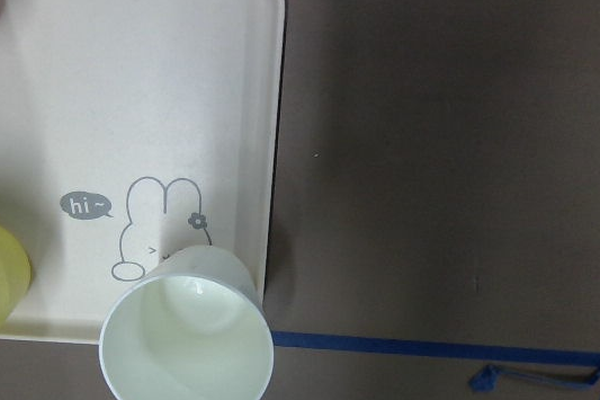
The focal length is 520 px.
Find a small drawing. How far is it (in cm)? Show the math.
Location: (168, 220)
Edge pixels: (121, 232), (204, 214)
Size in pixels = sqrt((204 - 121)**2 + (232 - 214)**2) = 85 px
True size ~ 4.9 cm
Distance = focal length * true size / size in pixels = 520 * 4.9 / 85 = 30.0 cm
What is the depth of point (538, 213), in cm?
30.2
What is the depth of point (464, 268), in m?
0.31
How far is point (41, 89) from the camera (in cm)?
27.7
